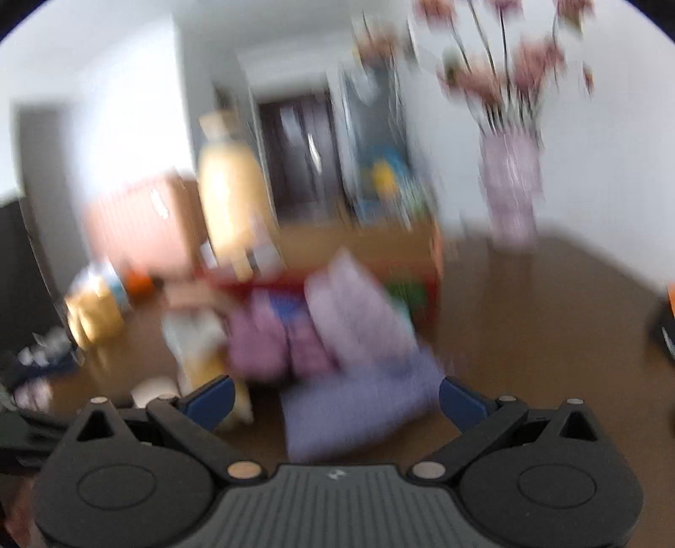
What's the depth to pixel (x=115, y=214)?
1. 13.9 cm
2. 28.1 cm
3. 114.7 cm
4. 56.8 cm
4
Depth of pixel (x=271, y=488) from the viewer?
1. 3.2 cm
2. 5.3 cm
2
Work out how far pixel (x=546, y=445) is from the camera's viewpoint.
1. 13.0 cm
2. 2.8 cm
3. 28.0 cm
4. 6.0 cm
4
